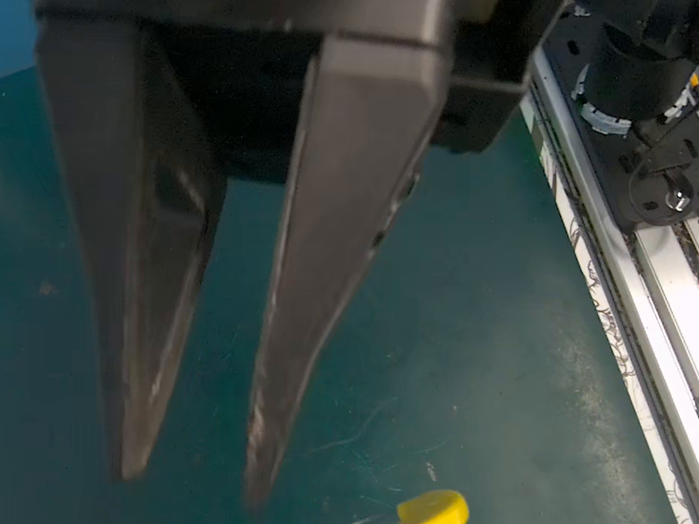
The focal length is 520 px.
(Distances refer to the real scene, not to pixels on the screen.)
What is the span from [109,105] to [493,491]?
319mm

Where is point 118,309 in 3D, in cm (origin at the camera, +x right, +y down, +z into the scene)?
(-4.3, 0.8, 8.9)

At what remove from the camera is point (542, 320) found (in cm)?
38.1

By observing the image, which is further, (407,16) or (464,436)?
(464,436)

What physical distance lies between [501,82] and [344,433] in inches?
11.43

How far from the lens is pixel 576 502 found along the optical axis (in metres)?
0.328

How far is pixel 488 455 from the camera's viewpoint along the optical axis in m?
0.343

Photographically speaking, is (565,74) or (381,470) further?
(565,74)

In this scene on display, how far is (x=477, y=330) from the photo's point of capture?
1.252 feet

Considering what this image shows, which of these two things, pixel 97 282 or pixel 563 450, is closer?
pixel 97 282

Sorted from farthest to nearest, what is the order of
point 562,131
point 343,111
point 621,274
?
point 562,131, point 621,274, point 343,111

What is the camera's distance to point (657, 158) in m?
0.406

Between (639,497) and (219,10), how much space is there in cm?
34.6

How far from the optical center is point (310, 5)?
9.1 cm

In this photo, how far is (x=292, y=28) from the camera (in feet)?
0.296

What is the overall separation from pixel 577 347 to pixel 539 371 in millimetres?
28

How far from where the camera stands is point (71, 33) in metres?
0.091

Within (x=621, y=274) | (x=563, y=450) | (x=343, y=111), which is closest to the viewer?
(x=343, y=111)

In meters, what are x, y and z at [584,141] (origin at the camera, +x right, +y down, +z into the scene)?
(0.167, -0.080, 0.433)

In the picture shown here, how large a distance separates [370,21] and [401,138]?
19 millimetres

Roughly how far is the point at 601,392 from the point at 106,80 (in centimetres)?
34.9

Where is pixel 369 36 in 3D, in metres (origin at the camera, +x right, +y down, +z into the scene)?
(0.002, -0.033, 0.090)

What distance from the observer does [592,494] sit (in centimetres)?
32.9
